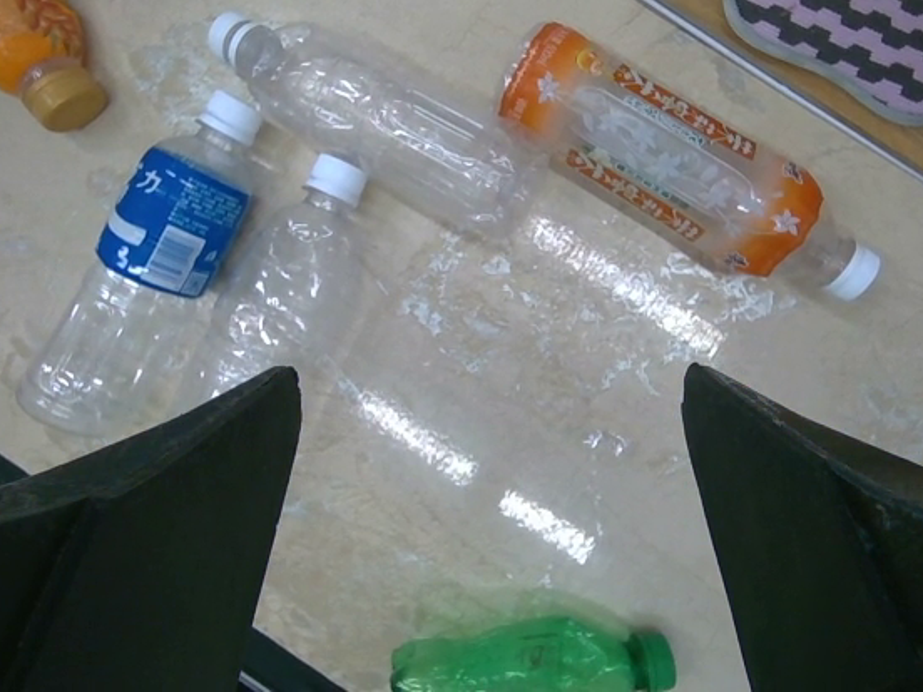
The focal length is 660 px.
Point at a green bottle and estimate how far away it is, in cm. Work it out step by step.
Pixel: (552, 654)
Opposite edges: (393, 654), (671, 654)
Apparent span = 671 - 393 = 278 px
Real span ~ 15.7 cm
Depth = focal length * real span / apparent span = 660 * 15.7 / 278 = 37.3 cm
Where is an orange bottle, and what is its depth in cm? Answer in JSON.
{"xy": [12, 22], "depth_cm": 37.1}
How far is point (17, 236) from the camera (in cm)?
42.2
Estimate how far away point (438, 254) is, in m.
0.404
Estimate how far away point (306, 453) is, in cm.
41.0
